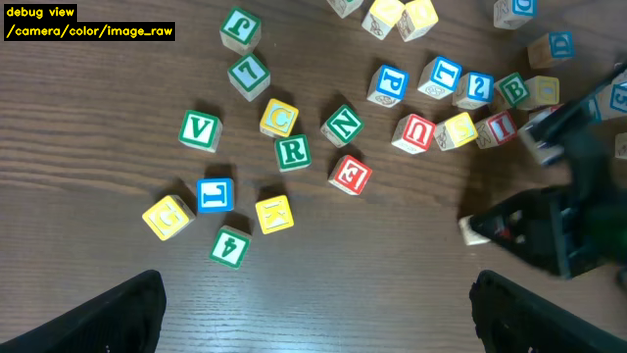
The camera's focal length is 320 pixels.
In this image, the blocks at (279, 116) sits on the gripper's left.
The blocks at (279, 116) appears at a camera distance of 12.0 inches.
